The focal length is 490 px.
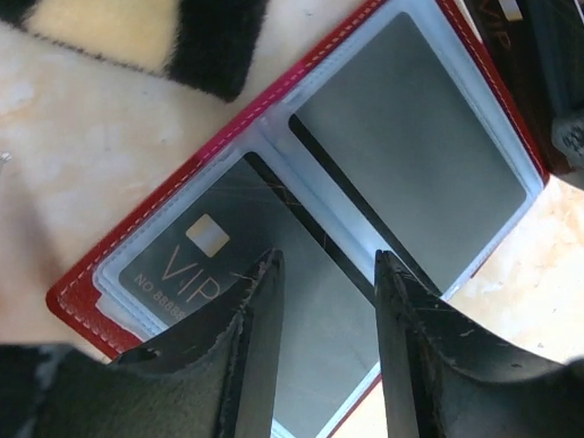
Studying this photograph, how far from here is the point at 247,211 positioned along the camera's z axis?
153 millimetres

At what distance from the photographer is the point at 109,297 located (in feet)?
0.476

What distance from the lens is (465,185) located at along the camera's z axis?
171 millimetres

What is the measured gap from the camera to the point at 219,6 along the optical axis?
13.7cm

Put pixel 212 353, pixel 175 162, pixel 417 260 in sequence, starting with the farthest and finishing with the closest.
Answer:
pixel 417 260
pixel 175 162
pixel 212 353

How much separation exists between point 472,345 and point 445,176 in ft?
0.327

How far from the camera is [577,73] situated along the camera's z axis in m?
0.138

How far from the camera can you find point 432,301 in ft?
0.334

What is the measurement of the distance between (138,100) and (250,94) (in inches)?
1.28

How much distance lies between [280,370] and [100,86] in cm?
10.4

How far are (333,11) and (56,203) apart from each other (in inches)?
4.02

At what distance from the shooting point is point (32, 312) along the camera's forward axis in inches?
5.59

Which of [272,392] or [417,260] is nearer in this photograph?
[272,392]

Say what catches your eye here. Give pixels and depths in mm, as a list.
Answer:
- card holder (372, 132): 160 mm

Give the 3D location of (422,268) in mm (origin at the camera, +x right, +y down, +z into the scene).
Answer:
(47, 18, 173)

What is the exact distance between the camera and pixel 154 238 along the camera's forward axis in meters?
0.146

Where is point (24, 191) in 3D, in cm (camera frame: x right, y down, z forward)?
(-7.2, -0.8, 13.7)

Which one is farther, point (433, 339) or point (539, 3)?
point (539, 3)
